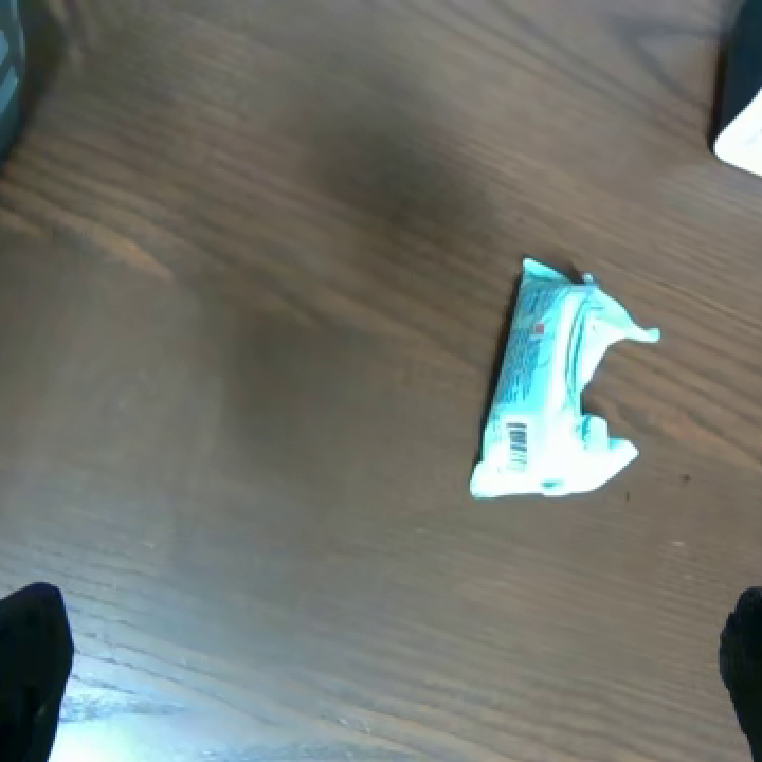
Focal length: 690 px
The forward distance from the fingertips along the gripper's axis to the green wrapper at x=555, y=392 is 227 mm.
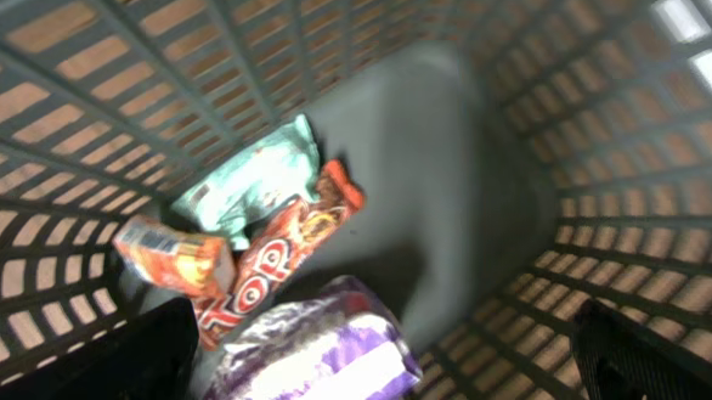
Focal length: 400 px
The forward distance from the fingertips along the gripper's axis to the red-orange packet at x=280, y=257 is 201 mm.
